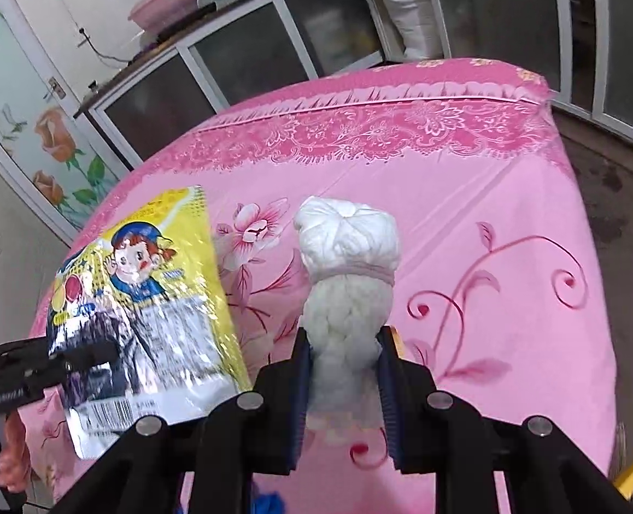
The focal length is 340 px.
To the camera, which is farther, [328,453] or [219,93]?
[219,93]

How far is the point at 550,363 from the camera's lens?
177mm

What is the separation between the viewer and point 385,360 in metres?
0.097

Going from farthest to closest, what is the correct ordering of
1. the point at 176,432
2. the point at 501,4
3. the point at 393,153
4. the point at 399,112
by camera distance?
the point at 501,4, the point at 399,112, the point at 393,153, the point at 176,432

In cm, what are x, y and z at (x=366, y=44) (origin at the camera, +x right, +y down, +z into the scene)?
(24.6, -112.9, 151.4)

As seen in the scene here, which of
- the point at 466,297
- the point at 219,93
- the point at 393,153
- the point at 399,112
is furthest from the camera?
the point at 219,93

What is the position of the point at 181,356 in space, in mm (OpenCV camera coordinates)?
(-88, 64, 199)

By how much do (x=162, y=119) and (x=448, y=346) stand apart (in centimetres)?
147.6

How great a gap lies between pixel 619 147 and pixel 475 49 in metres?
0.689

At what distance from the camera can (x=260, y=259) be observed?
1.110 feet

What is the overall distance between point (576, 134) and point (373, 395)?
1.293m

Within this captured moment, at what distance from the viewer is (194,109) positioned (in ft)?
4.330

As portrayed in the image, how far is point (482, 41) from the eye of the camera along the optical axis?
1.004m

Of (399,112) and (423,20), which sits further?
(423,20)

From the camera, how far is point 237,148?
20.14 inches

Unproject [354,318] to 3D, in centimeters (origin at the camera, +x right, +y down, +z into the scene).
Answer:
(1.3, 2.1, 11.1)

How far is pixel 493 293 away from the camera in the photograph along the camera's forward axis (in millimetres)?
223

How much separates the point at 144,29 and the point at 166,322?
1610mm

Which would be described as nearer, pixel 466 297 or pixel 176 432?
pixel 176 432

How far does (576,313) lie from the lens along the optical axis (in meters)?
0.189

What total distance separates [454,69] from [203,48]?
3.814ft

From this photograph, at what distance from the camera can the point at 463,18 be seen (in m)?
0.990

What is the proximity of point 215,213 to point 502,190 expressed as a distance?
34.0cm
